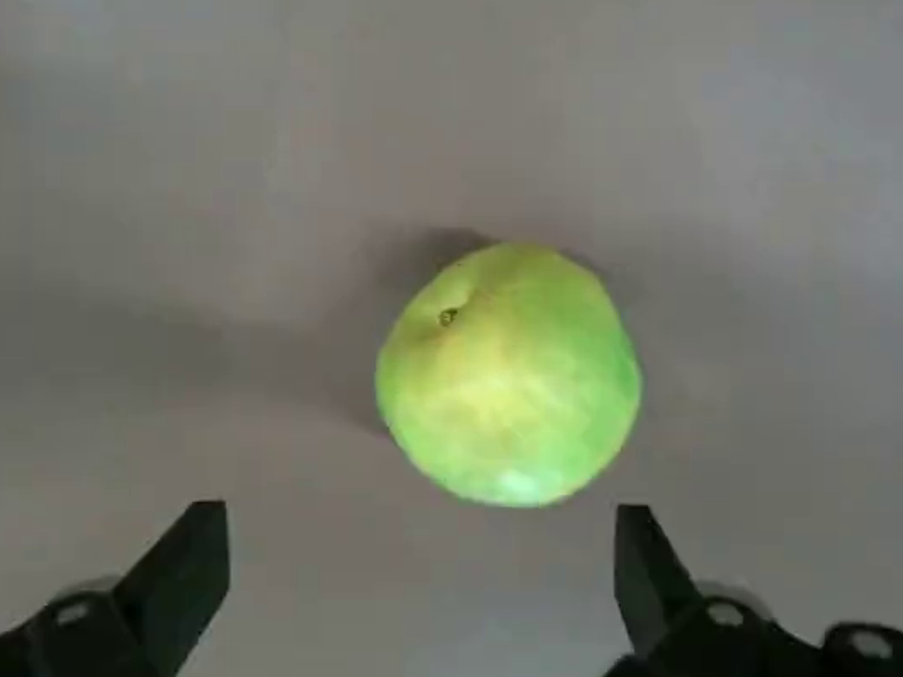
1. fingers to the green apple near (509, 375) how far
4.7 cm
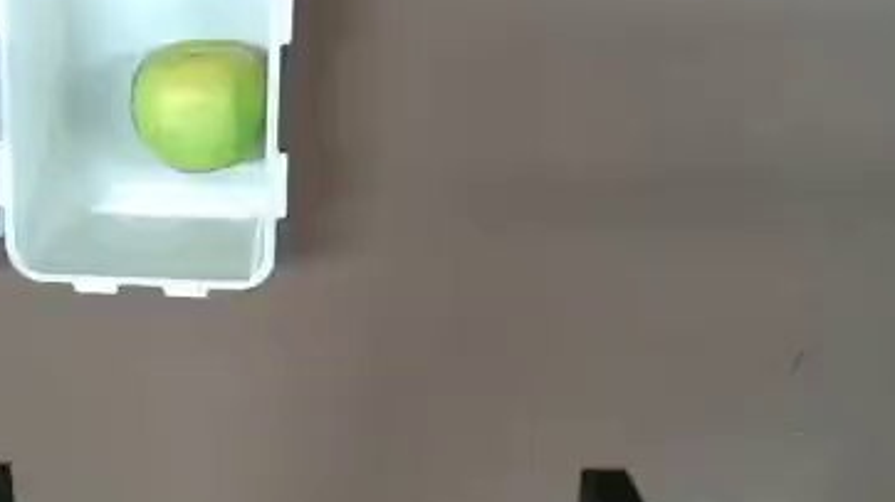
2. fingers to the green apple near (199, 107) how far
37.2 cm
